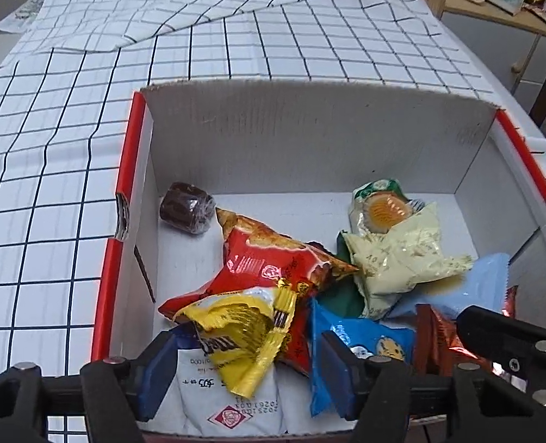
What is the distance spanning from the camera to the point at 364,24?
581 mm

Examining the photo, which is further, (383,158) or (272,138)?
(383,158)

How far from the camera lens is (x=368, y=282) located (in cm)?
25.9

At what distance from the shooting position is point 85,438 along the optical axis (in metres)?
0.210

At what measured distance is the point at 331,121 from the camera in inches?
11.44

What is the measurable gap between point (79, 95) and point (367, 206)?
34.0 centimetres

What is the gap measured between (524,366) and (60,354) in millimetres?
270

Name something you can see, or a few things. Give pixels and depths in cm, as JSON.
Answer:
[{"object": "checked cloth", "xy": [33, 185], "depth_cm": 32.9}, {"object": "yellow bag", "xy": [246, 332], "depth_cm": 19.3}, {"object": "white box", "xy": [306, 136], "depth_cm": 29.9}]

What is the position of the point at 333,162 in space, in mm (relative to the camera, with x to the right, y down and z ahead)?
(49, -47, 322)

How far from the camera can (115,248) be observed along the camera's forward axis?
0.578ft

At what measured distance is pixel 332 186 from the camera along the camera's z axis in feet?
1.123

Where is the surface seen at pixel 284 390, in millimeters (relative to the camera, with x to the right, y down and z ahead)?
(8, 105, 239)

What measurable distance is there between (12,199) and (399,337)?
1.114ft

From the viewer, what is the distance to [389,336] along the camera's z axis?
0.768 ft

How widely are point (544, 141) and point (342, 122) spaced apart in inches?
12.21

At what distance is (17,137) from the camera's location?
1.202 ft

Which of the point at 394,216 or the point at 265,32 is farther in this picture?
the point at 265,32

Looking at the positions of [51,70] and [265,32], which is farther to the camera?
[265,32]
